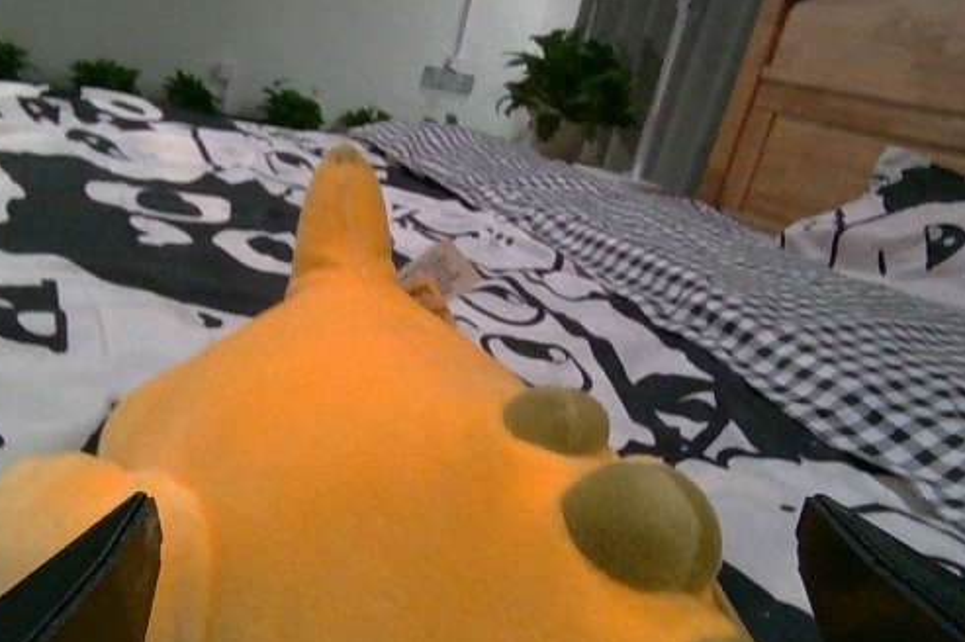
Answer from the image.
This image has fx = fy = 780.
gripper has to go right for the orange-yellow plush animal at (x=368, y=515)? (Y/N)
N.
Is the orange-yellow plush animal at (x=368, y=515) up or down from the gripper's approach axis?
Down.
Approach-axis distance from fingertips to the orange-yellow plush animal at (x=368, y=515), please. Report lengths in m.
About 0.027 metres.
